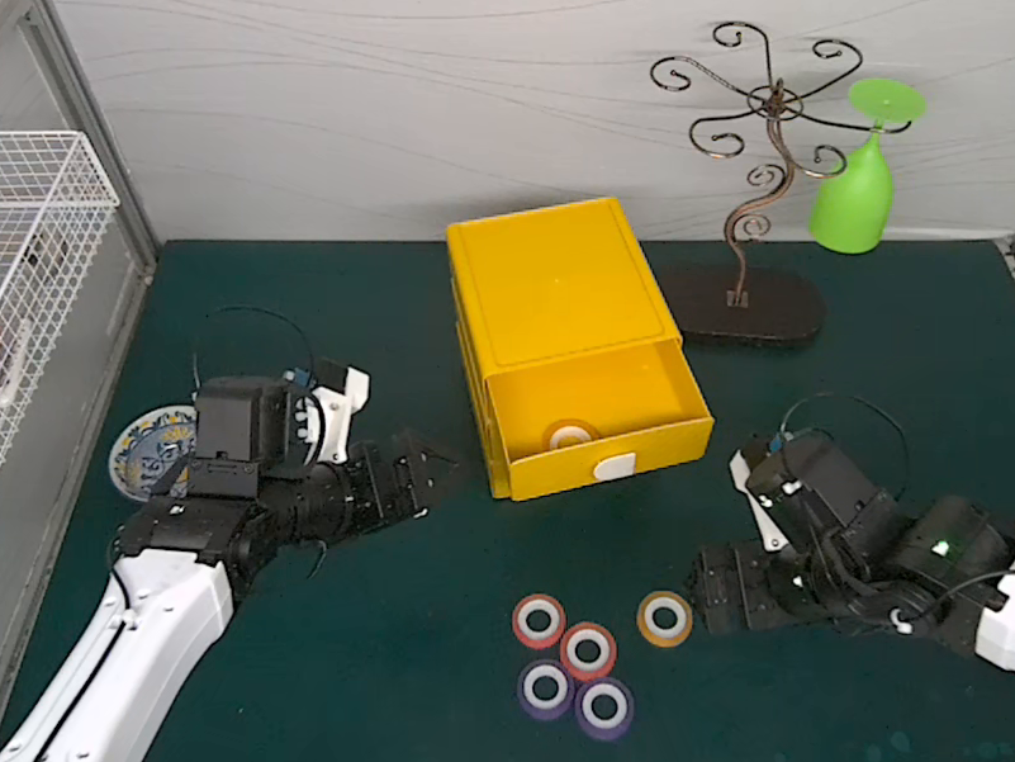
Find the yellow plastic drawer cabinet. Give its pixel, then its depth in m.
(574, 355), 0.825 m
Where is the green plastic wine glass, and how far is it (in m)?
(848, 207), 0.973 m
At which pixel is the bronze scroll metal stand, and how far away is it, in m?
(740, 296), 1.162 m
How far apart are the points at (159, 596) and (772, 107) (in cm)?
70.4
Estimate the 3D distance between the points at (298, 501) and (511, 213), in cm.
39.3
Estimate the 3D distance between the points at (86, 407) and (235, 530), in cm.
66.5
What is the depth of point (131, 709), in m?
0.477
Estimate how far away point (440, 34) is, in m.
1.018
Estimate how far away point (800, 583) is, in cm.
65.9
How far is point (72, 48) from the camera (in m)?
1.035
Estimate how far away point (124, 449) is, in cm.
98.9
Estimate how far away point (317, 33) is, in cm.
102.3
